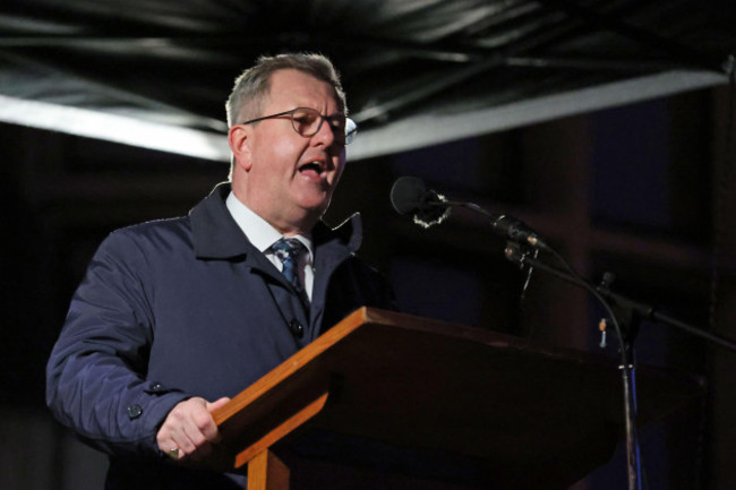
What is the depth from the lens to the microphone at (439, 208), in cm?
512.5
